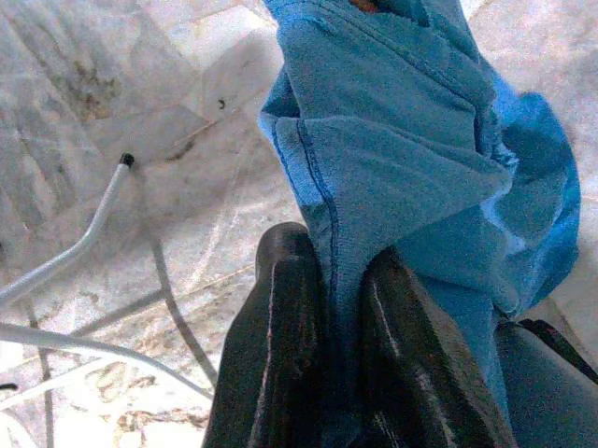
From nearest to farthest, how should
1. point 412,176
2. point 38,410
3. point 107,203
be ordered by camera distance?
point 412,176 < point 107,203 < point 38,410

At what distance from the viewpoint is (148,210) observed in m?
0.860

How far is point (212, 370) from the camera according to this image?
79.6 centimetres

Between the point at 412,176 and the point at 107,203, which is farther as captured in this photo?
the point at 107,203

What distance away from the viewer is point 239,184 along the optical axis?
0.788 m

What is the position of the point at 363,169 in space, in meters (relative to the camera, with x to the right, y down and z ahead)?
(0.014, -0.012, 0.084)

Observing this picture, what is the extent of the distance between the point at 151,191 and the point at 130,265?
18.0 cm

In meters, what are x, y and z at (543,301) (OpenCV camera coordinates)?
(0.408, 0.129, 0.620)

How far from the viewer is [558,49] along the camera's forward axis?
615mm

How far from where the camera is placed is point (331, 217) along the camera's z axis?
72mm

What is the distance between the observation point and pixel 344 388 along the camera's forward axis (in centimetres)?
7.1

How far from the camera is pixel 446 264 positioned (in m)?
0.109

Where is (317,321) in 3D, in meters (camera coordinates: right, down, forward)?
(0.003, 0.016, 0.062)

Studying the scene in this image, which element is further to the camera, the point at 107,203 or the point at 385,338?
the point at 107,203

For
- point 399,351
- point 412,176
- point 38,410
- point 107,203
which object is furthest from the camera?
point 38,410

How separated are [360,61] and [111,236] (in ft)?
2.988

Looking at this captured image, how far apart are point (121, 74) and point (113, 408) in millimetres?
801

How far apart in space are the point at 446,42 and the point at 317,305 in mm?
143

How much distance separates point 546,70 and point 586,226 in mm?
268

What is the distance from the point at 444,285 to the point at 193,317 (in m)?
0.776

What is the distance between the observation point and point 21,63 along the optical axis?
100.1cm

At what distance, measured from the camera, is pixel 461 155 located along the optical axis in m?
0.144

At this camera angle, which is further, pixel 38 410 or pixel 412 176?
pixel 38 410
